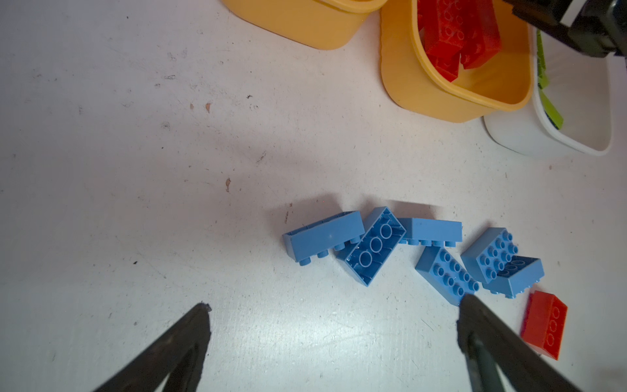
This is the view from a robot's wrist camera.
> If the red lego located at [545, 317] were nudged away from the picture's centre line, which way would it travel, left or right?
Right.
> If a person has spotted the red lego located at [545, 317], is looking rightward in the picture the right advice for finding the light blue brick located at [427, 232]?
No.
